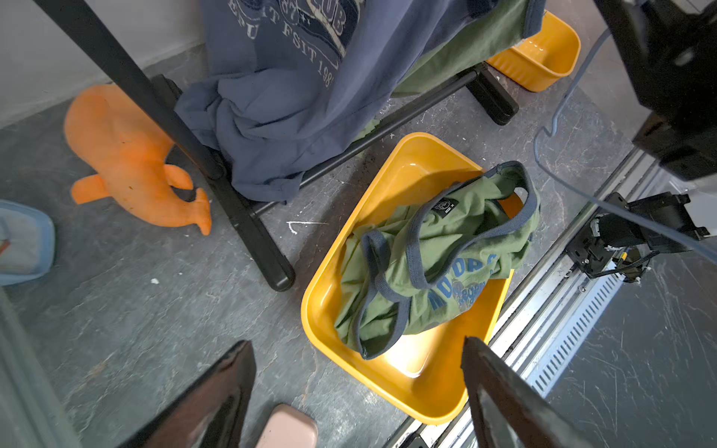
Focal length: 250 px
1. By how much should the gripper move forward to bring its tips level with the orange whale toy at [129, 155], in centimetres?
27.1
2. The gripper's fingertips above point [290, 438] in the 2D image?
yes
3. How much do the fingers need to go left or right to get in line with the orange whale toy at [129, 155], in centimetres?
left: 30.6
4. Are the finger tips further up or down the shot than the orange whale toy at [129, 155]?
down
